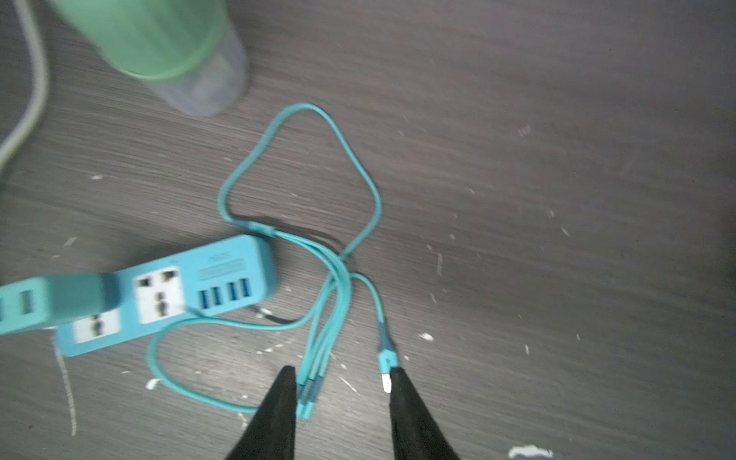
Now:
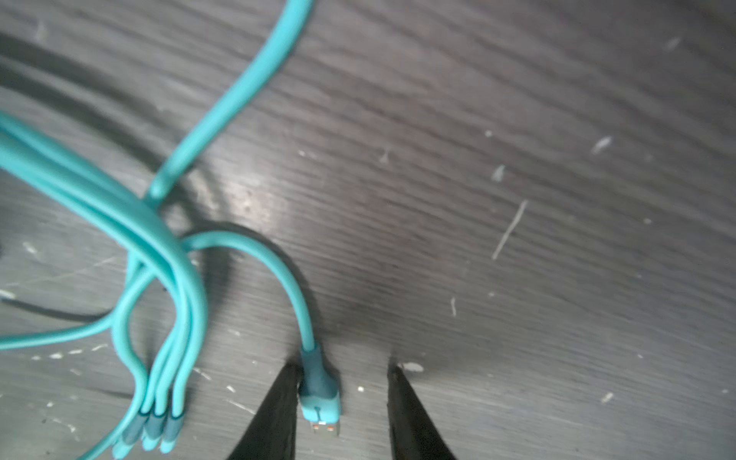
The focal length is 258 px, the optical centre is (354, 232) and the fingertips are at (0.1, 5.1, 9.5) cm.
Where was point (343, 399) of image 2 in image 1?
[399, 360]
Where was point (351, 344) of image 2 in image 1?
[398, 324]
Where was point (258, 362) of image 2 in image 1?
[359, 342]
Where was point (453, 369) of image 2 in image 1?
[445, 336]
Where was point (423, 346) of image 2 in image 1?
[428, 322]
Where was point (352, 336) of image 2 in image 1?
[398, 319]
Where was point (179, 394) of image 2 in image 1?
[325, 361]
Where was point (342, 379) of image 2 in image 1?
[397, 348]
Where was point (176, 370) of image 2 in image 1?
[327, 342]
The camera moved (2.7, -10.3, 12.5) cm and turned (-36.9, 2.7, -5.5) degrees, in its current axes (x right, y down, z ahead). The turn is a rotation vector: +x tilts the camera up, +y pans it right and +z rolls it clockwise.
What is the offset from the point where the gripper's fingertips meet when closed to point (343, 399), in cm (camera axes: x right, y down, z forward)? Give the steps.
In image 1: (399, 360)
Lens distortion: small
With the camera's turn undone = (399, 360) rotated by (36.9, -2.7, 5.5) degrees = (379, 187)
Parallax in y = 187 - 399 = -212 px
Pixels from centre = 187 - 232 = -45 px
Depth = (focal length · move down - pixels from centre · move ahead) / parallax = (258 · (-10.3) - (-45) · 12.5) / (-212) = (-2657.4 - (-562.5)) / (-212) = -2094.9 / (-212) = 9.9 cm
Right of the camera ≈ -0.4 cm
Down from the camera ≈ 6.0 cm
From the fingertips = (right, down, depth) - fingertips = (-0.4, 6.0, 9.9) - (0.1, 5.1, 9.5) = (-0.5, 0.9, 0.4) cm
Between the fingers? maybe
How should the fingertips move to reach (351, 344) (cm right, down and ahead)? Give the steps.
In image 1: (398, 324)
Lens distortion: small
With the camera's turn undone = (398, 324) rotated by (36.9, -2.7, 5.5) degrees = (384, 155)
Parallax in y = 155 - 344 = -189 px
Pixels from centre = 155 - 232 = -77 px
Depth = (focal length · move down - pixels from centre · move ahead) / parallax = (258 · (-10.3) - (-77) · 12.5) / (-189) = (-2657.4 - (-962.5)) / (-189) = -1694.9 / (-189) = 9.0 cm
Right of the camera ≈ -0.1 cm
Down from the camera ≈ 3.7 cm
From the fingertips = (right, down, depth) - fingertips = (-0.1, 3.7, 9.0) - (0.1, 5.1, 9.5) = (-0.2, -1.4, -0.5) cm
Between the fingers? maybe
